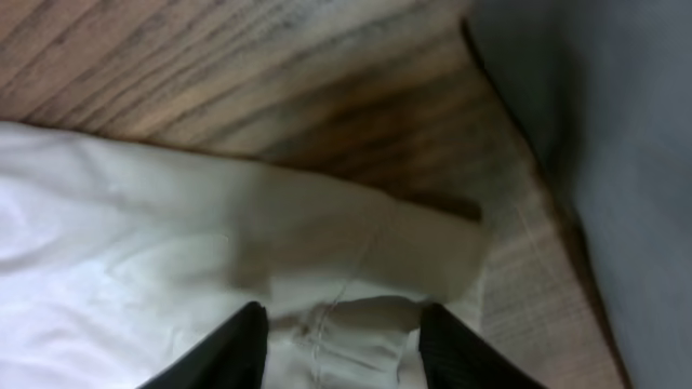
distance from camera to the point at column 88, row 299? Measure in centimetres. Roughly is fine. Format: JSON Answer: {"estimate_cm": 12}
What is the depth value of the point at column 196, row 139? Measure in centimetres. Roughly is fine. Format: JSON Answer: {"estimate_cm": 10}
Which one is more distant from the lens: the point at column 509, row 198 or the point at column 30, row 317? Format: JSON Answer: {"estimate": "point at column 30, row 317"}
